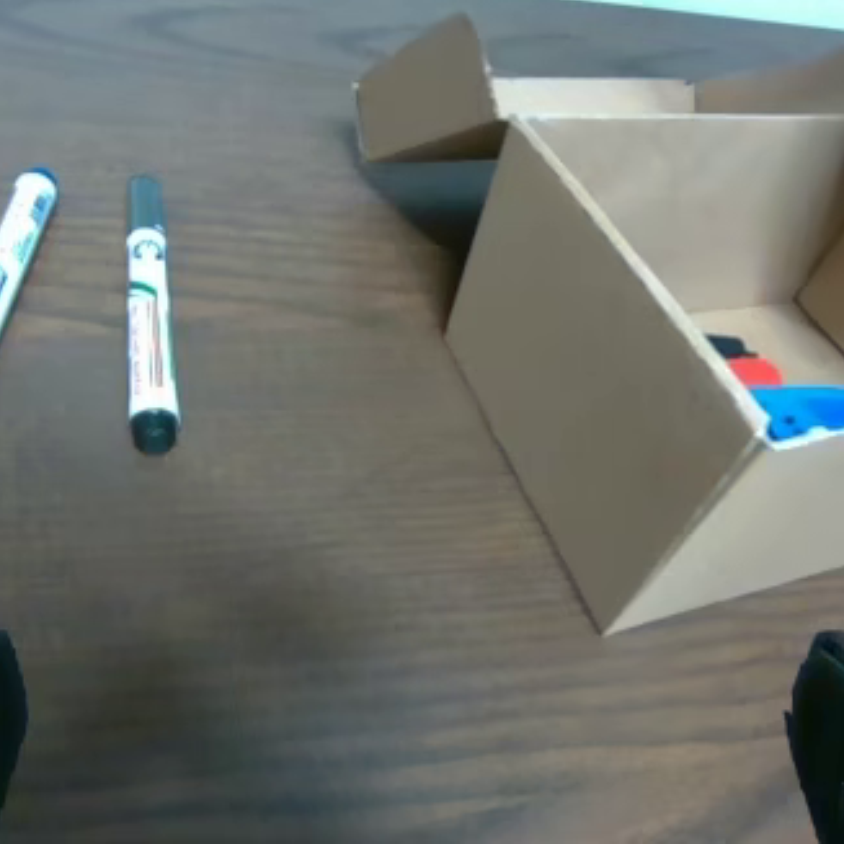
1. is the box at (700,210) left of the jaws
No.
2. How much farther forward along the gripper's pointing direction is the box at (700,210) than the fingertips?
~10.1in.
